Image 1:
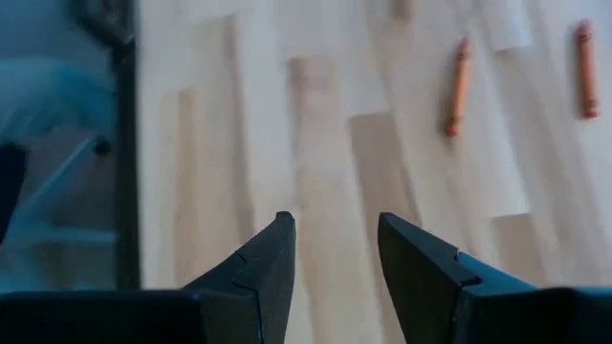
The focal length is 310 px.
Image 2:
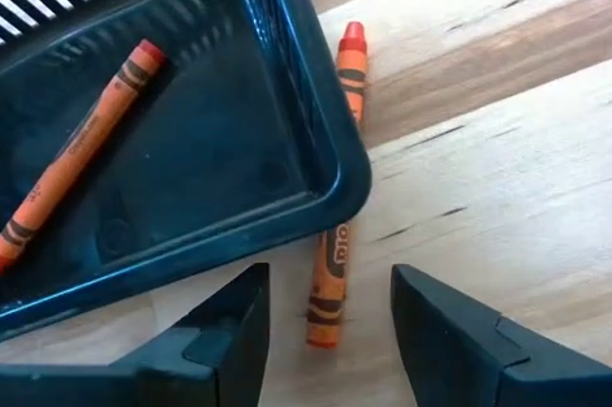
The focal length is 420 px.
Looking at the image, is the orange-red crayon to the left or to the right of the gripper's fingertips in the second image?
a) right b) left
b
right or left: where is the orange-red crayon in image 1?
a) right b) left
a
